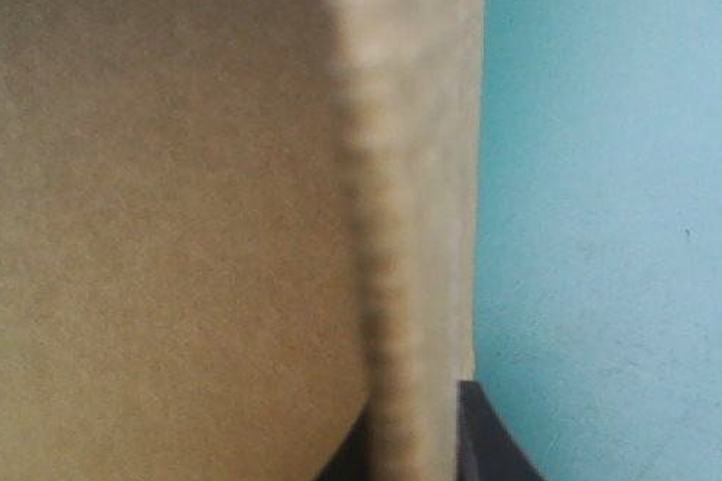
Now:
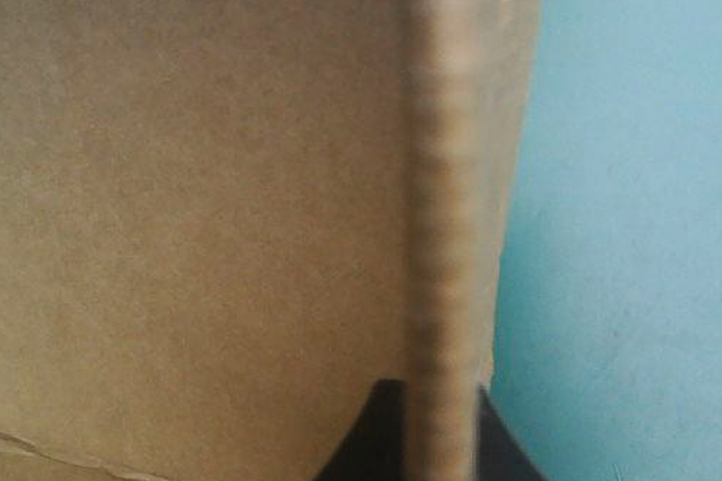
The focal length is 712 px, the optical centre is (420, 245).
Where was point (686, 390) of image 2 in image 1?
[539, 402]
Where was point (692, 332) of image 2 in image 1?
[546, 359]
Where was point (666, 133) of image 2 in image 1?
[537, 212]
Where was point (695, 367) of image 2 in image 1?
[547, 385]
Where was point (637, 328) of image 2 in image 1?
[507, 355]
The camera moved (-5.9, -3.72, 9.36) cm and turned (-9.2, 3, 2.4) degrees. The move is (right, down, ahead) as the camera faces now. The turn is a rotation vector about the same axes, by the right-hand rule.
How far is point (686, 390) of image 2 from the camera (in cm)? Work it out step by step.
In image 1: (539, 402)
Lens distortion: small
Corrected for the turn = (539, 402) rotated by (9.2, -3, -2.4) degrees = (503, 280)
Disparity in x = 503 - 686 = -183 px
Pixels from centre = 503 - 420 = 83 px
Depth = (focal length * move right - pixels from centre * move ahead) / disparity = (712 * (-5.9) - 83 * 9.36) / (-183) = (-4200.8 - 776.88) / (-183) = -4977.68 / (-183) = 27.2 cm
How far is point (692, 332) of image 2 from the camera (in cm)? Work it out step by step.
In image 1: (546, 359)
Lens distortion: small
Corrected for the turn = (546, 359) rotated by (9.2, -3, -2.4) degrees = (509, 239)
Disparity in x = 509 - 692 = -183 px
Pixels from centre = 509 - 420 = 89 px
Depth = (focal length * move right - pixels from centre * move ahead) / disparity = (712 * (-5.9) - 89 * 9.36) / (-183) = (-4200.8 - 833.04) / (-183) = -5033.84 / (-183) = 27.5 cm
